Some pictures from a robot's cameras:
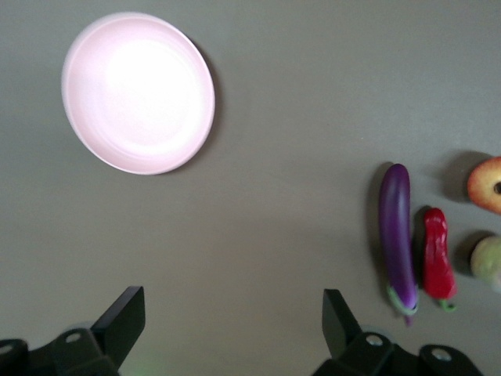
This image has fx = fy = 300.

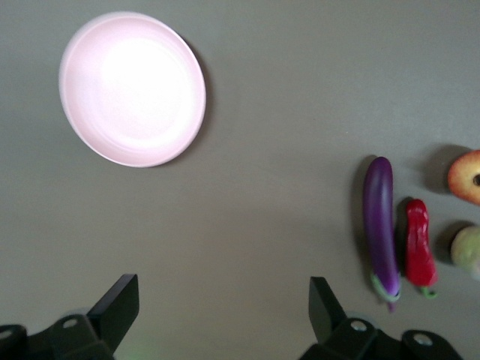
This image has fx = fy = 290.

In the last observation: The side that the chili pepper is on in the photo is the right.
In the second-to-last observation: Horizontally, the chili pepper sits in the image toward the right.
